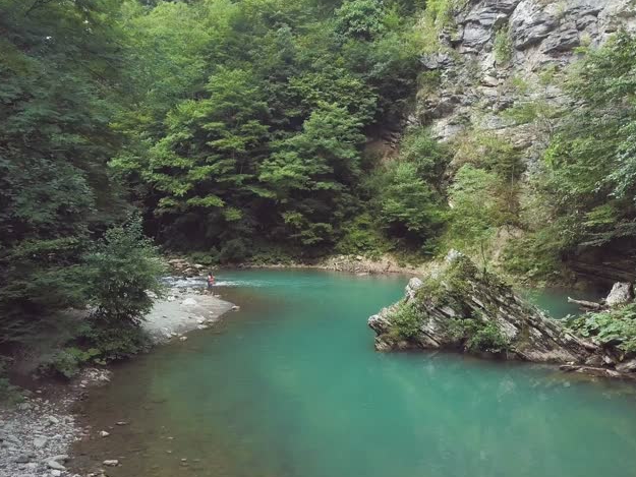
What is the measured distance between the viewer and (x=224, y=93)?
1079 inches

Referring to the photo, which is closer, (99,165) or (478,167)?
(99,165)

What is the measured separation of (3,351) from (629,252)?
16178 millimetres

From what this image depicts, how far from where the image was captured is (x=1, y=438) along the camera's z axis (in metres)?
6.24

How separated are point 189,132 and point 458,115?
1557 centimetres

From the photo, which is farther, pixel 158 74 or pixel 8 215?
pixel 158 74

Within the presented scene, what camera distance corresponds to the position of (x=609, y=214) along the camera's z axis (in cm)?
1357

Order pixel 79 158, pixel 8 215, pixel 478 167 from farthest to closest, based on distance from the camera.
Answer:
1. pixel 478 167
2. pixel 79 158
3. pixel 8 215

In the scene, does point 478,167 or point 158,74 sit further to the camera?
point 478,167

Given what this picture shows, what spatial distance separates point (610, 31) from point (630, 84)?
43.5 ft

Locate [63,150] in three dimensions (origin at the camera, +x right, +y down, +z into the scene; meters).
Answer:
(-4.78, -1.67, 9.45)

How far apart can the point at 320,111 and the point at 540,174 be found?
539 inches

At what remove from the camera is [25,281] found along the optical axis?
331 inches

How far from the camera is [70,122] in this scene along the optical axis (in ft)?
31.5

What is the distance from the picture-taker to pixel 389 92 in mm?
31554

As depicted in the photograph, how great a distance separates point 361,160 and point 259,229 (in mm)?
7894

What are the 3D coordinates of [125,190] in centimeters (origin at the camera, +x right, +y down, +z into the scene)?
(-492, -123, 1280)

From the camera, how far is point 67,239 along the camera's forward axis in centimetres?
870

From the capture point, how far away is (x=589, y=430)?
23.5 feet

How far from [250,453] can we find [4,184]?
5922mm

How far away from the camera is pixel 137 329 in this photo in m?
10.8

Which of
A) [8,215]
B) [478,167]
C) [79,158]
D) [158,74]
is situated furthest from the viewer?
[478,167]

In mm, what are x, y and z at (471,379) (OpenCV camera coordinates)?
(3067, 2820, 9564)
